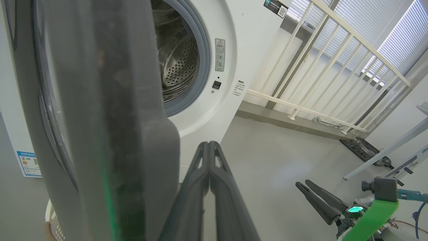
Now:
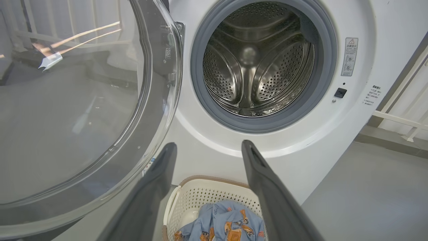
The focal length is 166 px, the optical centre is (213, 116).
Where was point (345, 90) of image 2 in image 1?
[220, 83]
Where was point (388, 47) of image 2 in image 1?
[246, 50]
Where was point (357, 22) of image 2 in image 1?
[223, 26]
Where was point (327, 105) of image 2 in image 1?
[208, 95]
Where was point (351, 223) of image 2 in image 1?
[240, 186]
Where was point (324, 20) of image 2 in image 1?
[196, 21]
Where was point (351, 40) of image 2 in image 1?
[220, 41]
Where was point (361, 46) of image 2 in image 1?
[228, 47]
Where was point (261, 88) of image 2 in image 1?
[167, 73]
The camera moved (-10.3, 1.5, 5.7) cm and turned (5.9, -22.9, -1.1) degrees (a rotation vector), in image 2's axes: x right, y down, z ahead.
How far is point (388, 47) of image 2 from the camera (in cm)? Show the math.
Same point in image 1: (246, 50)
Lens distortion: too large to triangulate
Depth by eye ≈ 30.7 cm
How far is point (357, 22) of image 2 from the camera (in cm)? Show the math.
Same point in image 1: (223, 26)
Lens distortion: too large to triangulate
Depth by eye ≈ 30.4 cm
